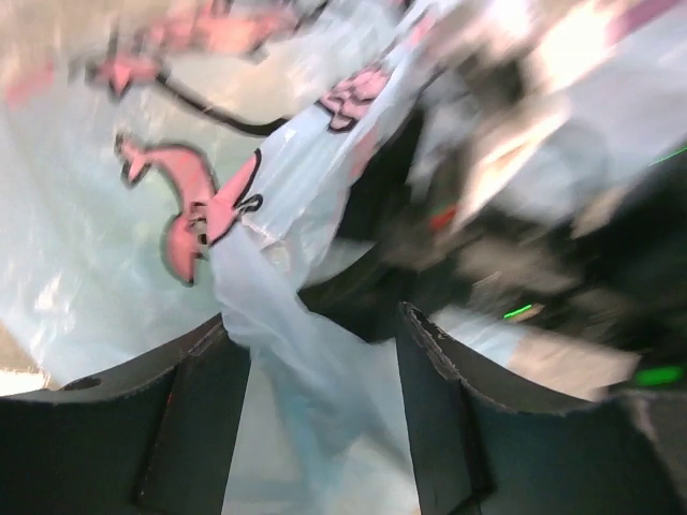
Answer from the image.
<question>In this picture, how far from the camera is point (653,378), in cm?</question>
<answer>Approx. 18.2 centimeters.</answer>
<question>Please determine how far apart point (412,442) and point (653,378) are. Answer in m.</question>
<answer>Approx. 0.134 meters.</answer>
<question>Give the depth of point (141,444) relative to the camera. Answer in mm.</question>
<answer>Approx. 68 millimeters.</answer>
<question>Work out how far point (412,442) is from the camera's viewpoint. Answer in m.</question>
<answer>Approx. 0.117 meters.</answer>
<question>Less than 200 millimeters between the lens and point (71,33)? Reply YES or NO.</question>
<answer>NO.</answer>
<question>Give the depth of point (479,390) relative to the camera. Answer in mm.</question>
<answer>Approx. 74 millimeters.</answer>
